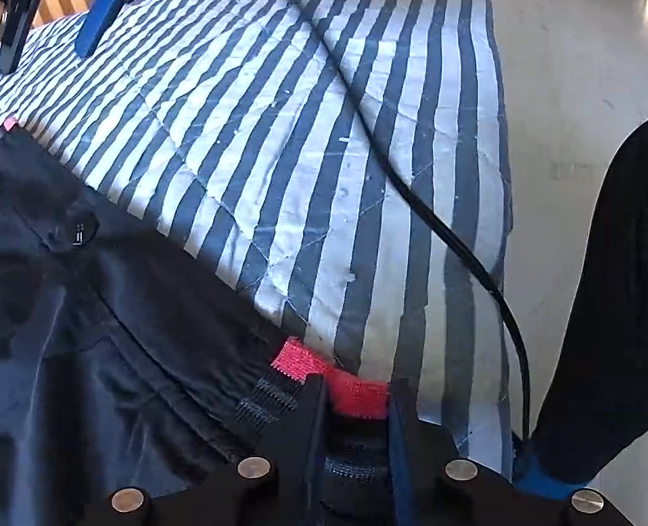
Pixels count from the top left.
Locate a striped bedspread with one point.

(300,140)

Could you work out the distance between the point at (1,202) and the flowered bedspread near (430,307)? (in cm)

not visible

